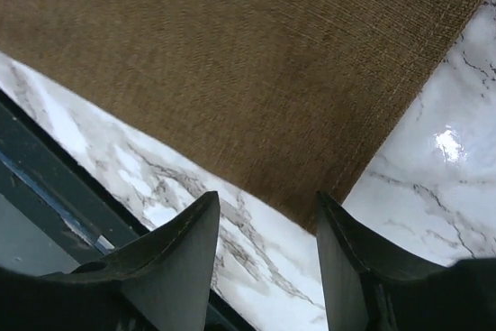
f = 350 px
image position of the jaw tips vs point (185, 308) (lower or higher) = higher
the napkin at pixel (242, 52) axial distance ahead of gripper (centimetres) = 4.7
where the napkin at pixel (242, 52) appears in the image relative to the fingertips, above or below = above
